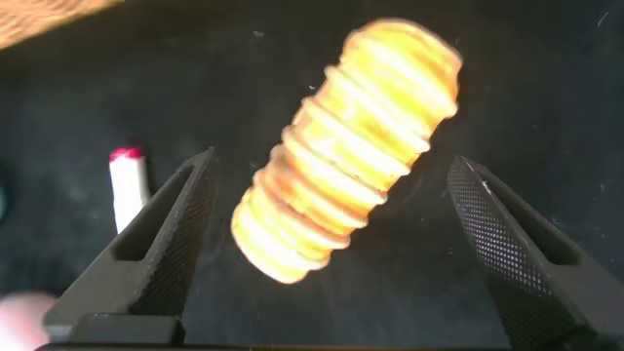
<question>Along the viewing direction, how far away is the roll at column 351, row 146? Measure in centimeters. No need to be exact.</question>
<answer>14 cm</answer>
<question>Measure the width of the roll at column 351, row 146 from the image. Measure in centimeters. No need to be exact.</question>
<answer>6 cm</answer>
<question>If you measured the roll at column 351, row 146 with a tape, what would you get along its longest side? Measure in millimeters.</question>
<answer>141 mm</answer>
